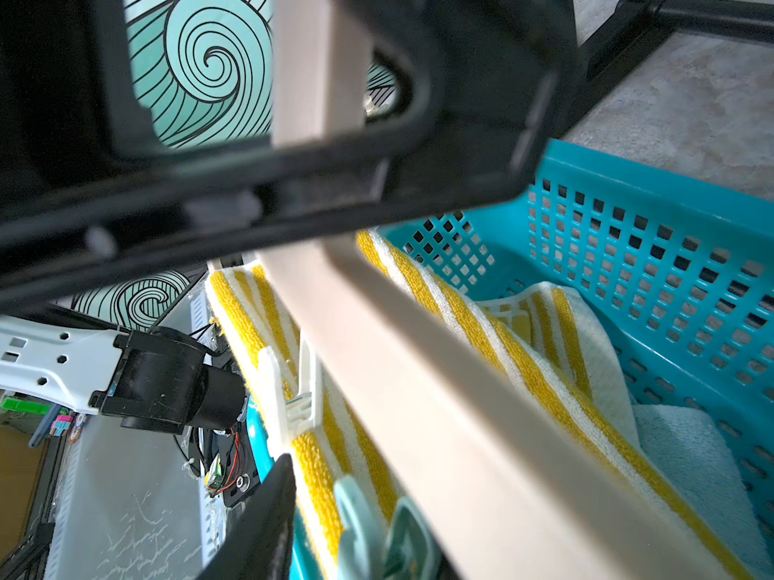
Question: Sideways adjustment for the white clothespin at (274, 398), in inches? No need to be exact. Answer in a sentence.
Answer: The left/right displacement of the white clothespin at (274, 398) relative to the tool tip is 1 in to the left.

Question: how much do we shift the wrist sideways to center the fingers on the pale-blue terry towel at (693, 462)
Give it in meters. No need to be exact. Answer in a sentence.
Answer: Relative to the jaws, the side-to-side position of the pale-blue terry towel at (693, 462) is 0.16 m to the right.

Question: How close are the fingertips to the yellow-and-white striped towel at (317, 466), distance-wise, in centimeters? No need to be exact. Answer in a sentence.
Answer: The distance from the fingertips to the yellow-and-white striped towel at (317, 466) is 2 cm.

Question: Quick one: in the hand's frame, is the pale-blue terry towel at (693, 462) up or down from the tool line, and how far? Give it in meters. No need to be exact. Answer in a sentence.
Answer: The up/down move of the end effector in its own frame that lines it up with the pale-blue terry towel at (693, 462) is 0.05 m down.

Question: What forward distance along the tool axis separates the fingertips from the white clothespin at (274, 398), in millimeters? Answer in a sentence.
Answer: In the gripper's forward direction, the gap from the tips to the white clothespin at (274, 398) measures 20 mm.

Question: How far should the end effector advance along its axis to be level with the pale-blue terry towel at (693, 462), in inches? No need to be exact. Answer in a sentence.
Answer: Projected onto the approach axis, the distance from the fingertips to the pale-blue terry towel at (693, 462) comes to 2 in.

